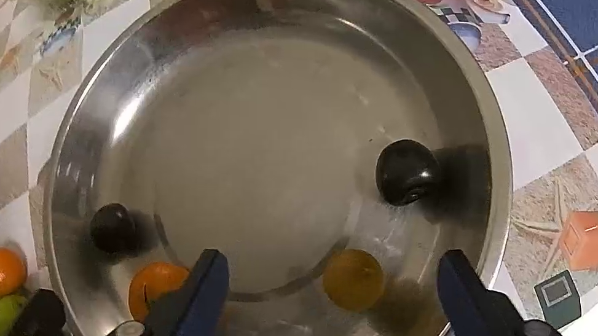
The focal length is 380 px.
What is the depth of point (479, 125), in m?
0.144
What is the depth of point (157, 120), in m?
0.205
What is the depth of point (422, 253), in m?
0.158
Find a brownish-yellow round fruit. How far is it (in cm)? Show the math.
Location: (354, 281)
Edge pixels: (339, 252), (367, 309)
Size in the image = sqrt((367 - 339)**2 + (309 - 252)**2) = 64 px
Actual size ~ 2.6 cm
Depth = focal length * actual size / size in the image = 380 * 2.6 / 64 = 15.4 cm
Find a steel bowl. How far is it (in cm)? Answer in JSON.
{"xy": [241, 115], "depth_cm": 19.8}
